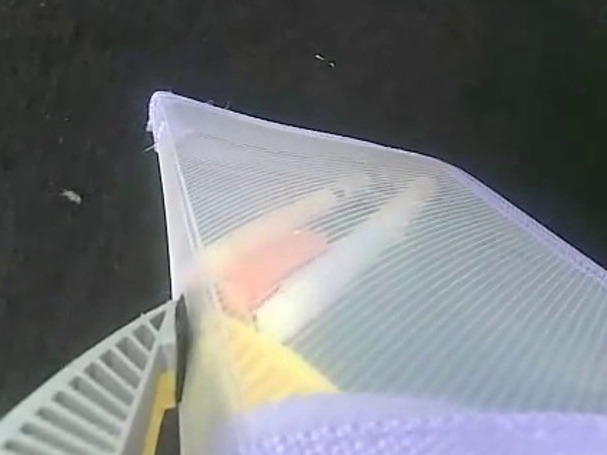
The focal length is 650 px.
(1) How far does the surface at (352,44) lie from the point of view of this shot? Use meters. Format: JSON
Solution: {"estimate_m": 0.280}
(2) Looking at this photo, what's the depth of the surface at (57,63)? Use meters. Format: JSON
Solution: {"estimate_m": 0.259}
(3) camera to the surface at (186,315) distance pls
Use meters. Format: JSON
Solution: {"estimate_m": 0.134}
